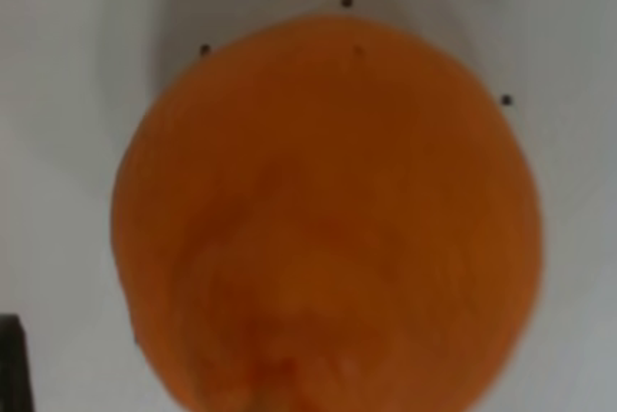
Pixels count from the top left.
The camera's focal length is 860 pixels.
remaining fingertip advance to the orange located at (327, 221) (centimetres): 2.2
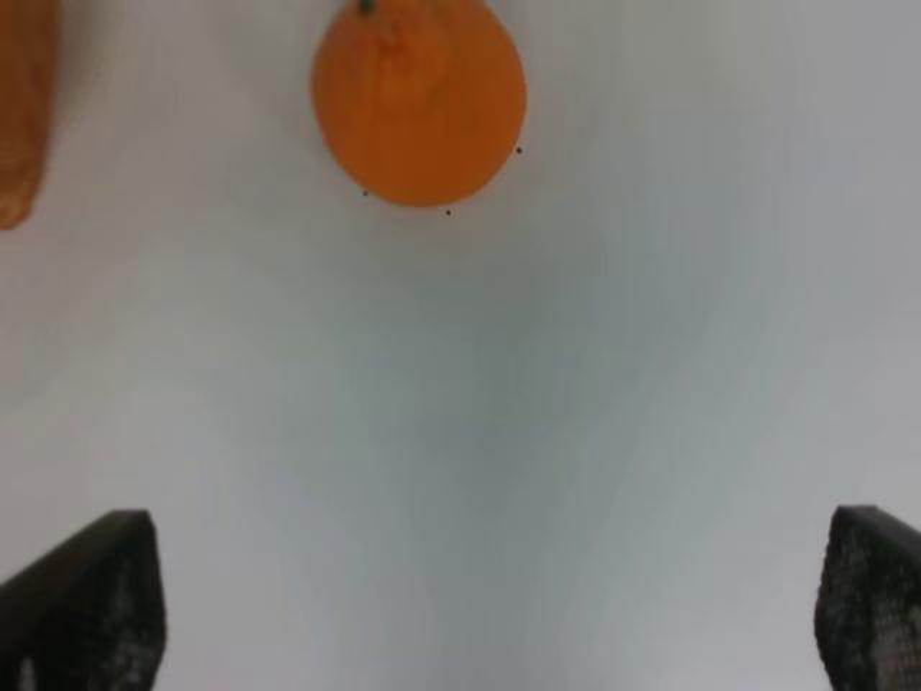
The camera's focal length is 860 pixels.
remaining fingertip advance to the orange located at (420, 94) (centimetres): 22.2
